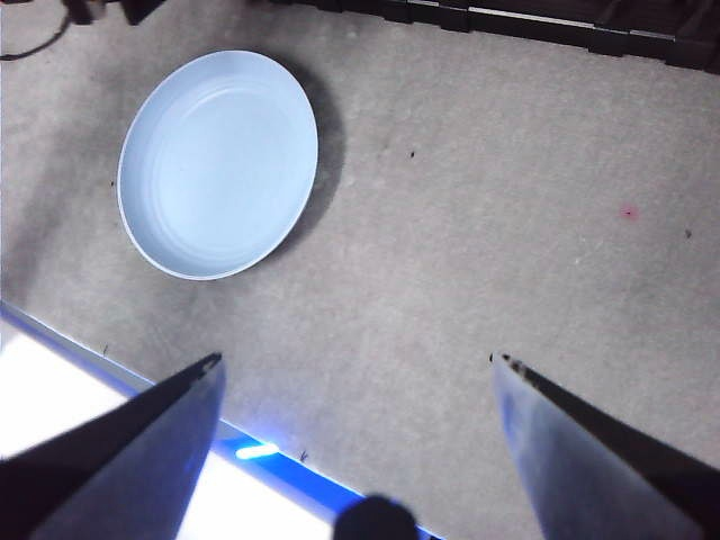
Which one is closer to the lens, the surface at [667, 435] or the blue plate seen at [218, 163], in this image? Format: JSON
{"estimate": "surface at [667, 435]"}
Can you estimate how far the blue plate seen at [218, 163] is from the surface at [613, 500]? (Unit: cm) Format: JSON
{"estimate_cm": 42.9}
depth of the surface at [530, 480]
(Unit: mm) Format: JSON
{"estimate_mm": 113}
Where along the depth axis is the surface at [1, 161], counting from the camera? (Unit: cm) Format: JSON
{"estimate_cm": 55.3}
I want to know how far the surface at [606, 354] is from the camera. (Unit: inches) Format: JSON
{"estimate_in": 13.1}
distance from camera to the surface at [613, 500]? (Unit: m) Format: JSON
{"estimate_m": 0.085}
